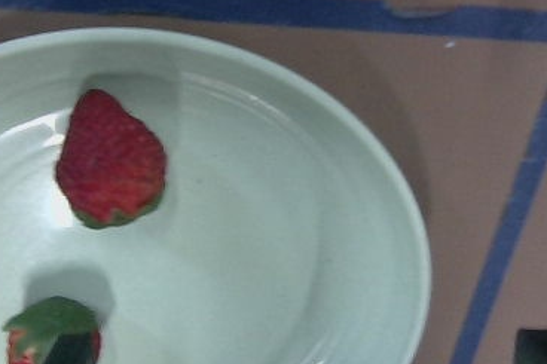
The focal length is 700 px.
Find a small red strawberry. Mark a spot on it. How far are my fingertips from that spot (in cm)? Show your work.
Where the fingertips would meet: at (302, 344), depth ≈ 15.9 cm
Small red strawberry: at (110, 167), depth ≈ 18.8 cm
Ahead = object depth - fingertip depth = 18.8 - 15.9 = 2.9 cm
Right of the fingertips ≈ -5.0 cm
Down from the fingertips ≈ -4.1 cm
Distance = √(ahead² + right² + down²) = √(2.9² + (-5.0)² + (-4.1)²) = 7.1 cm
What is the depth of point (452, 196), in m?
0.241
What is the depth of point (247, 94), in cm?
19.7
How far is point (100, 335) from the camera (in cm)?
24.2
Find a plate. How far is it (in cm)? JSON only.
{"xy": [262, 303], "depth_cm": 24.7}
